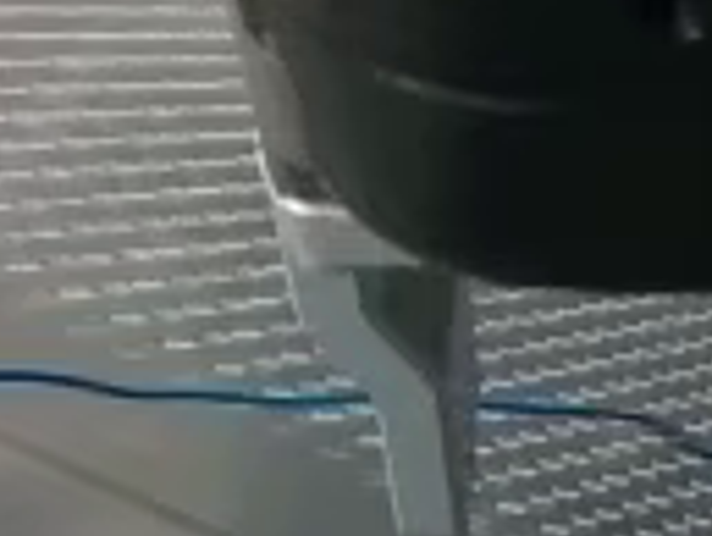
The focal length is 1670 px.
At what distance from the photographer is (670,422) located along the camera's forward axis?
70.9cm

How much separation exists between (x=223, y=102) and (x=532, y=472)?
0.676ft

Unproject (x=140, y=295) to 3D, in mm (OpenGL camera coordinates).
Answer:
(-78, -11, -641)

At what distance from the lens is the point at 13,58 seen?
0.700 metres

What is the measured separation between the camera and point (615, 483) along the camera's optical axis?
672 millimetres

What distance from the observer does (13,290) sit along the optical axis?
0.621 m

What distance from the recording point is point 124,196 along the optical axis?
2.210 ft

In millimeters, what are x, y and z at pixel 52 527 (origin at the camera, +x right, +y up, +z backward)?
(-97, -84, -561)

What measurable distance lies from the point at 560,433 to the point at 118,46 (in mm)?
241

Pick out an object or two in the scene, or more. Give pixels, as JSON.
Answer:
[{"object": "blue cable", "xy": [8, 372]}]

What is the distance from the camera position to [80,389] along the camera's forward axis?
0.602 m

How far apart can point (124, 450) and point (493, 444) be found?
0.149 metres

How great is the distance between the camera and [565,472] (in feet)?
2.188

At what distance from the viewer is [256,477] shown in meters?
0.605

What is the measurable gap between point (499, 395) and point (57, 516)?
0.638 ft
